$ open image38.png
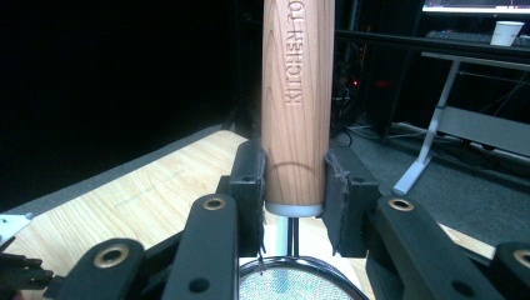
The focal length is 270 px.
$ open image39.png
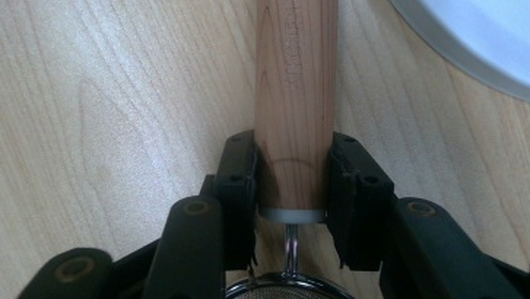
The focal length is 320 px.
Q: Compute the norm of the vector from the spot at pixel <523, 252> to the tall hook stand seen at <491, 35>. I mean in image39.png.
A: 8.5 centimeters.
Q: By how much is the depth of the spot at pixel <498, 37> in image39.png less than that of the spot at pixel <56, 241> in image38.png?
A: 32.4 centimeters.
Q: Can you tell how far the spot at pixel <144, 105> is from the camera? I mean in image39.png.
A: 10.6 centimeters.
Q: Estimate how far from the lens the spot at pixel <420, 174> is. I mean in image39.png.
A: 11.7 centimeters.
